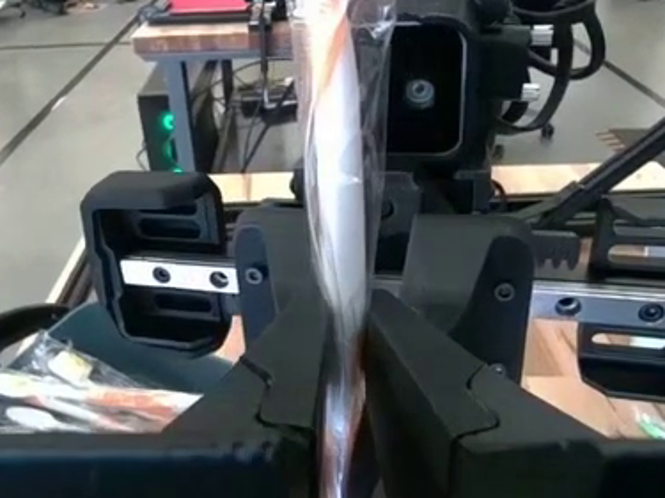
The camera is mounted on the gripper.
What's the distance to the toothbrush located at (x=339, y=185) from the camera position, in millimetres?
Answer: Looks like 97 millimetres.
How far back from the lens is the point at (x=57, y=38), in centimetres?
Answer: 468.7 centimetres from the camera.
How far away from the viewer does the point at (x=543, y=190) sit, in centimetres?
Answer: About 71.5 centimetres from the camera.
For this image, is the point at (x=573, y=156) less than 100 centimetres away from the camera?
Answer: no
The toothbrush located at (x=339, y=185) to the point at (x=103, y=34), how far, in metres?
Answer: ~5.399 metres
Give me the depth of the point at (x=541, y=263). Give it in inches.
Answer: Its depth is about 6.6 inches.
